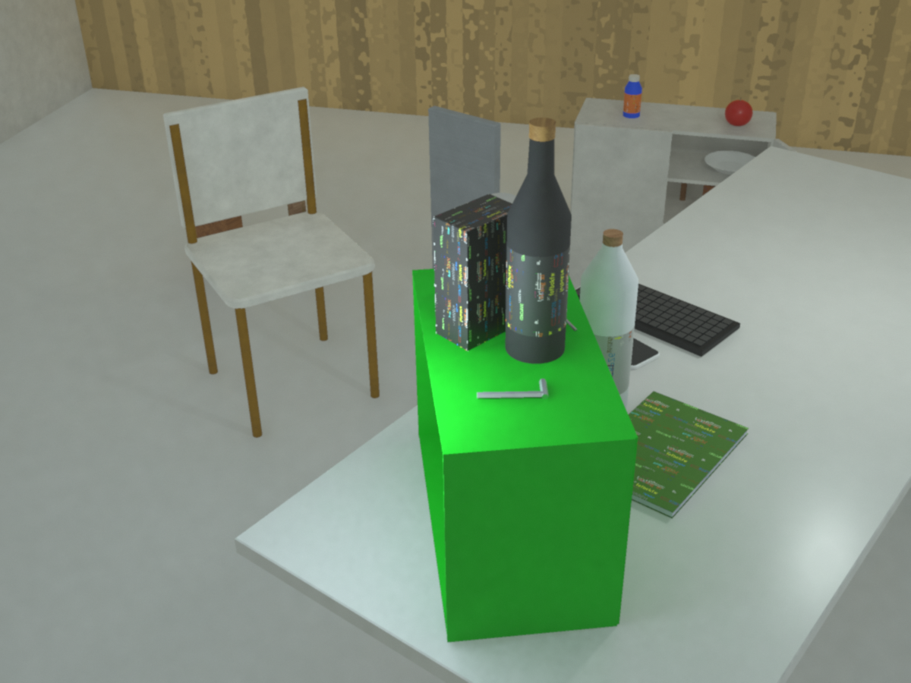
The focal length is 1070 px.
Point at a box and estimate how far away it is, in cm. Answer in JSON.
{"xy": [471, 271], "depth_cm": 129.6}
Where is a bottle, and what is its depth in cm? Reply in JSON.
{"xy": [537, 256], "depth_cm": 124.7}
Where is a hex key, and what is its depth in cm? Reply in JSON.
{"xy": [517, 394], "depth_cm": 126.1}
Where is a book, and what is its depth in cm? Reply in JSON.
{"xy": [677, 451], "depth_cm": 163.6}
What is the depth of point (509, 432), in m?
1.21
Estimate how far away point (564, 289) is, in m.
1.29
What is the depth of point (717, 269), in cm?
215.0
